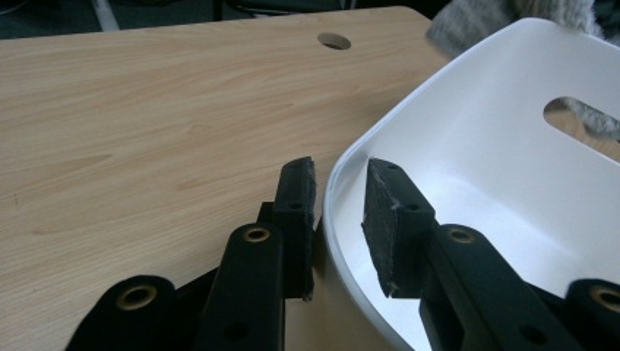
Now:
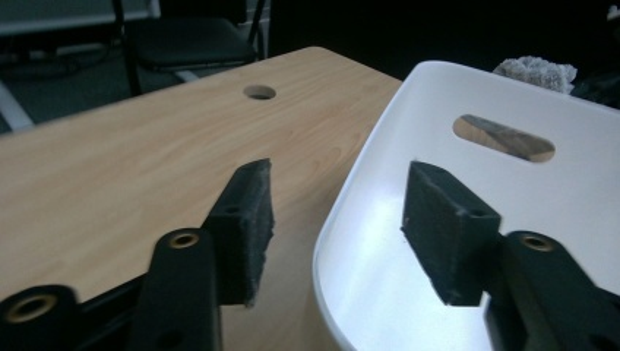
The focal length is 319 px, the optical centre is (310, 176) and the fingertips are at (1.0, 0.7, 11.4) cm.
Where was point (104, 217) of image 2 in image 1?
[156, 124]
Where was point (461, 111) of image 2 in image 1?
[558, 92]
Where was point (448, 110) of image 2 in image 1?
[540, 88]
